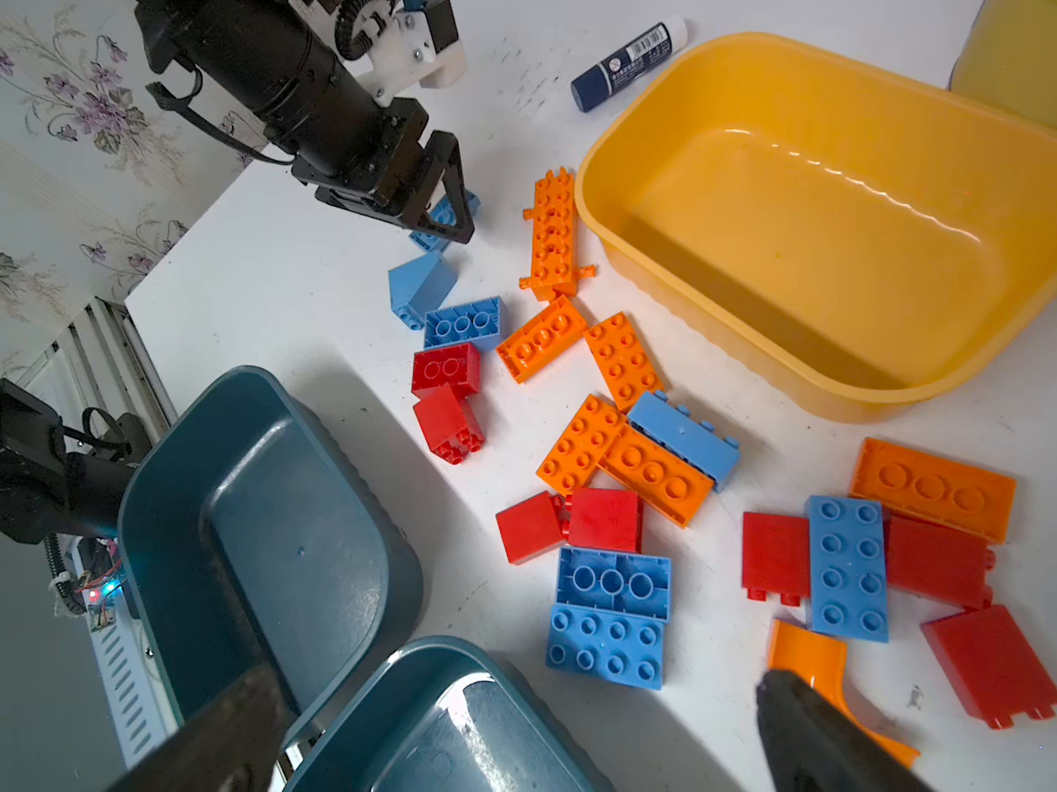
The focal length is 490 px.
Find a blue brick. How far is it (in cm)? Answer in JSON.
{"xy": [844, 524], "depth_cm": 25.1}
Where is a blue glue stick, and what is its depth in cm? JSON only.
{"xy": [658, 42], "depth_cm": 40.4}
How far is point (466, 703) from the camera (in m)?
0.30
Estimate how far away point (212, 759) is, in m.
0.08
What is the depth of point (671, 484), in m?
0.30
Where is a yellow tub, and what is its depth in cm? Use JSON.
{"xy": [858, 222], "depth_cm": 31.5}
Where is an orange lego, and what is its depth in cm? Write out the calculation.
Pixel: (941, 491)
Endpoints: (925, 520), (943, 459)
Apparent span = sqrt((943 - 925)^2 + (520 - 459)^2) = 64 px
Actual span: about 3.2 cm
Depth = focal length * actual span / apparent span = 490 * 3.2 / 64 = 24.5 cm
